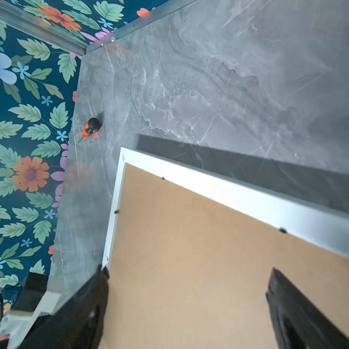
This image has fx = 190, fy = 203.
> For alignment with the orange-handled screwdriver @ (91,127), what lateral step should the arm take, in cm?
left 19.2 cm
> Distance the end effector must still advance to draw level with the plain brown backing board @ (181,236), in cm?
8.7 cm
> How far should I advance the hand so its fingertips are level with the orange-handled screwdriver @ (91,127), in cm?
33.5 cm
